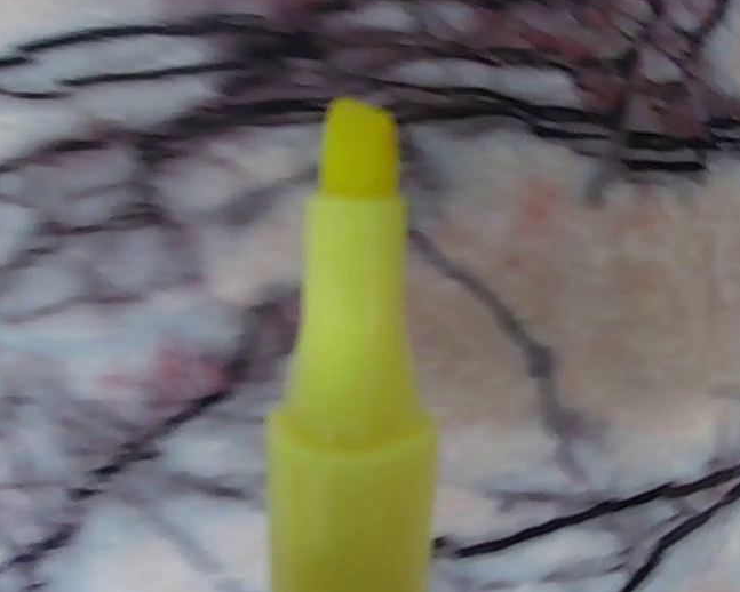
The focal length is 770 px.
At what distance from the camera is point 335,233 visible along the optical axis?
0.072 metres

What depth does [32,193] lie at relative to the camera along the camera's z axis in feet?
0.550

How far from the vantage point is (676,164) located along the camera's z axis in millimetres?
162

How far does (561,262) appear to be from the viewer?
0.162 meters

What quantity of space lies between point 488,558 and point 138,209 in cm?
10.9

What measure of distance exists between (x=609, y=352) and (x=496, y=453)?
32 mm

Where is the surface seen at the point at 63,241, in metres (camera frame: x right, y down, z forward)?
(-0.070, -0.011, 0.167)

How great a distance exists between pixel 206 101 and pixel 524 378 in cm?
9.3

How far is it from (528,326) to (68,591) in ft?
0.405

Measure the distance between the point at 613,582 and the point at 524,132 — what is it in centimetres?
10.4

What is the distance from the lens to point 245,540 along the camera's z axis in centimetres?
16.2

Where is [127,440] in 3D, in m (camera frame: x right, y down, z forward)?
(-0.054, 0.033, 0.164)

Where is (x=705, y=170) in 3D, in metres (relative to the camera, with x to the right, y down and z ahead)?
(0.077, -0.027, 0.162)

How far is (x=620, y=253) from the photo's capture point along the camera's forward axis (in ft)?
0.532

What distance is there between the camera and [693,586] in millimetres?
158

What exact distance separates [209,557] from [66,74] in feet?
0.385

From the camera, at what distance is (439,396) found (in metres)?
0.162

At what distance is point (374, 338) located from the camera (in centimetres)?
7.5
